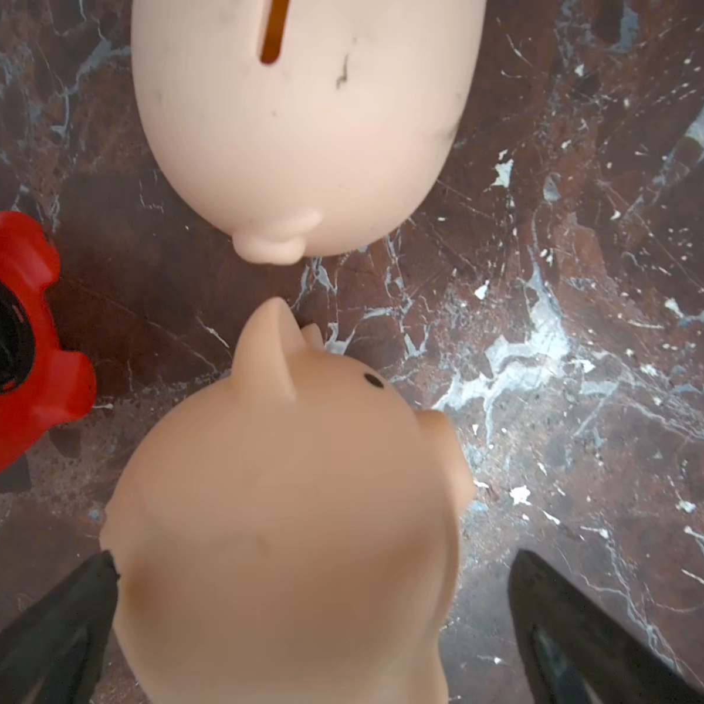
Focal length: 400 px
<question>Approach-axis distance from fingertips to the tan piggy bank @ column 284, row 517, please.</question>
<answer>0.7 cm</answer>
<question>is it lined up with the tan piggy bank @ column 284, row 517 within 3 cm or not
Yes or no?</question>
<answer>yes</answer>
